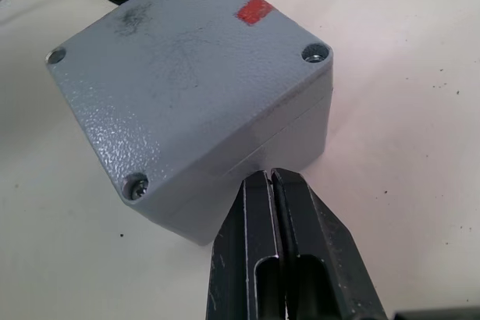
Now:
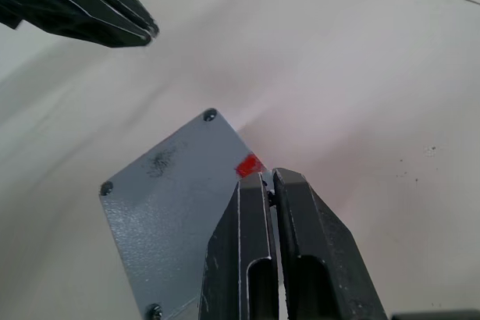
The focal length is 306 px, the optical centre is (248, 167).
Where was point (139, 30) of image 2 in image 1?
out of view
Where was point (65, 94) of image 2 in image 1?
out of view
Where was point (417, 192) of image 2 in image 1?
[464, 105]
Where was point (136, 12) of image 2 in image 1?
out of view
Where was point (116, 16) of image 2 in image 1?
out of view
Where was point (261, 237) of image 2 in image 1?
on the gripper
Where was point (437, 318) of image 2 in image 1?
on the gripper
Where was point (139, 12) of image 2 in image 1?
out of view
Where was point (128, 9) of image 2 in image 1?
out of view
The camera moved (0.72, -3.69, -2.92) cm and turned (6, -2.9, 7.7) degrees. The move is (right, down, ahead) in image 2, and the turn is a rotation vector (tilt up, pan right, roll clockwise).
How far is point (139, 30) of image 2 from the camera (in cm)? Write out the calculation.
Same point in image 1: out of view, so can't triangulate
Depth ≈ 11.1 cm
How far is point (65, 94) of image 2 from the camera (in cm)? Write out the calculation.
Same point in image 1: out of view, so can't triangulate
Depth ≈ 31.8 cm
